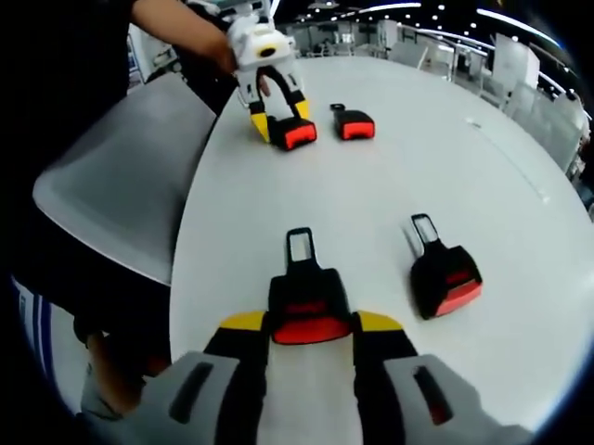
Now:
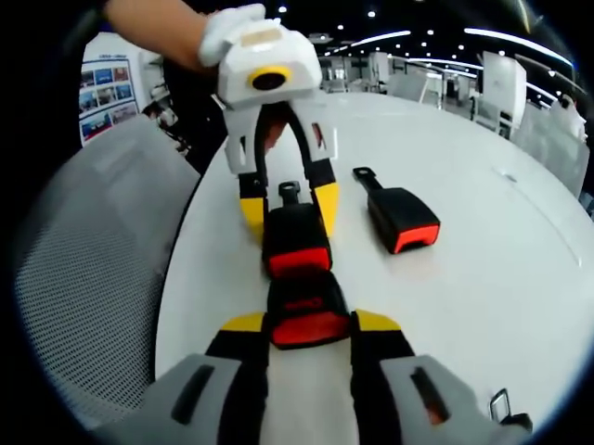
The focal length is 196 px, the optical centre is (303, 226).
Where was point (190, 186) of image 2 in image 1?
[209, 124]
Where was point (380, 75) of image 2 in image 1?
[387, 42]
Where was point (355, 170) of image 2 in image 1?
[331, 105]
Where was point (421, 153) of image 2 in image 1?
[392, 99]
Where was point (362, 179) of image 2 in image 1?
[334, 109]
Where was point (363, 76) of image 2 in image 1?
[371, 41]
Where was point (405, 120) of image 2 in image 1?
[391, 79]
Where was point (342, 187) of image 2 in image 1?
[320, 114]
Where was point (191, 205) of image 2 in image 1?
[213, 131]
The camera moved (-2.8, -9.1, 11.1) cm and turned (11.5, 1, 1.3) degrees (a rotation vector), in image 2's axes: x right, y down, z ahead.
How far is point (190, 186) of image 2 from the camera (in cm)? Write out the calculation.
In image 1: (209, 124)
Lens distortion: too large to triangulate
Estimated depth ~ 30.4 cm
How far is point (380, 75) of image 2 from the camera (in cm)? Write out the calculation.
In image 1: (387, 42)
Lens distortion: too large to triangulate
Estimated depth ~ 415.2 cm
